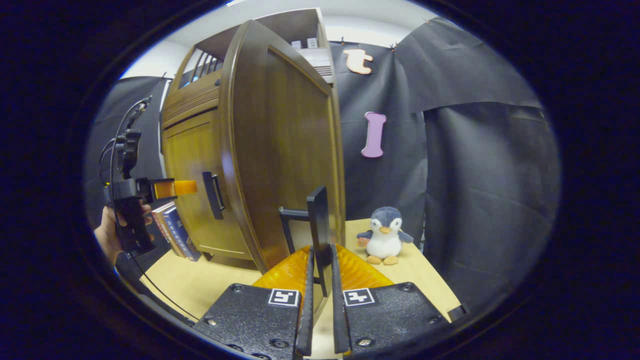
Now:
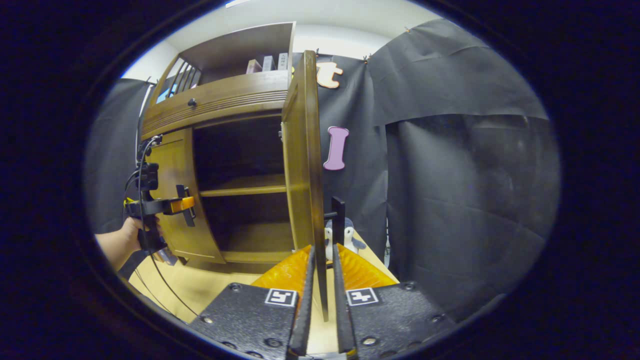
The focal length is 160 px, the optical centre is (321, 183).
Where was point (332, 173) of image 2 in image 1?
[370, 161]
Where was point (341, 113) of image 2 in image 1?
[377, 99]
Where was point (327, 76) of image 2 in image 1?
[358, 62]
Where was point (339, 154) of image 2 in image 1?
[378, 141]
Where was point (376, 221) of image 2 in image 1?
[414, 213]
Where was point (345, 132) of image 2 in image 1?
[382, 118]
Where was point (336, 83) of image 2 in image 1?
[368, 69]
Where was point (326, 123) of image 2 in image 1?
[362, 108]
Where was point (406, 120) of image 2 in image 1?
[445, 106]
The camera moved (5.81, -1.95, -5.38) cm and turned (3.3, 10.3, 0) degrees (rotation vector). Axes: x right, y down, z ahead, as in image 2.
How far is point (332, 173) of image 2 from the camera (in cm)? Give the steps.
In image 1: (370, 161)
Lens distortion: small
Corrected for the turn = (370, 161) rotated by (-3.3, -10.3, 0) degrees = (340, 171)
Shift in x = 340 - 332 = 8 px, too small to triangulate
Estimated depth ≈ 109.7 cm
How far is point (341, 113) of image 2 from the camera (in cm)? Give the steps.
In image 1: (377, 99)
Lens distortion: too large to triangulate
Estimated depth ≈ 100.6 cm
